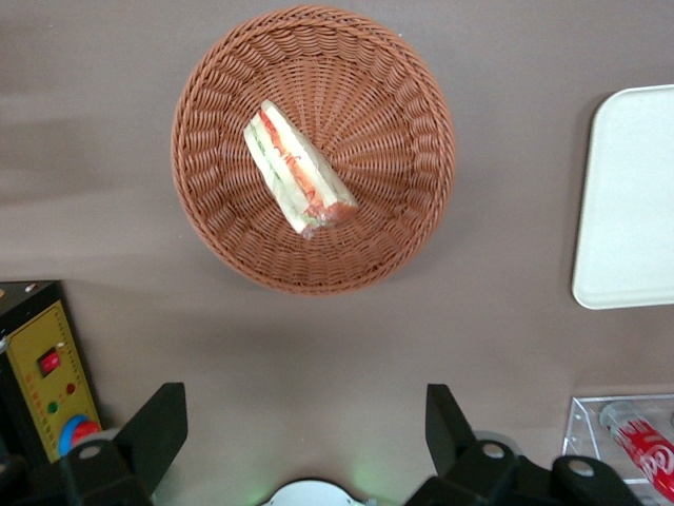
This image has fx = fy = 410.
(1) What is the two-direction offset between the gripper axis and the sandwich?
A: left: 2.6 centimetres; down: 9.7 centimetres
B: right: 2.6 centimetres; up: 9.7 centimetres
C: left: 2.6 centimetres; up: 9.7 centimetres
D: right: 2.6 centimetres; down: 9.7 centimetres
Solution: C: left: 2.6 centimetres; up: 9.7 centimetres
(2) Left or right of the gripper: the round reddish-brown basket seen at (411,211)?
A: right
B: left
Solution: A: right
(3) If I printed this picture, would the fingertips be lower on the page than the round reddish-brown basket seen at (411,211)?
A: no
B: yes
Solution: B: yes
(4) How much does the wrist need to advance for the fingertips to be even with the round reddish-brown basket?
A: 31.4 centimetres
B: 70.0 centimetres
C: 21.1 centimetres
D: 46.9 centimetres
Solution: A: 31.4 centimetres
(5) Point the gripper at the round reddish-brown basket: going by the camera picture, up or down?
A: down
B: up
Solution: B: up
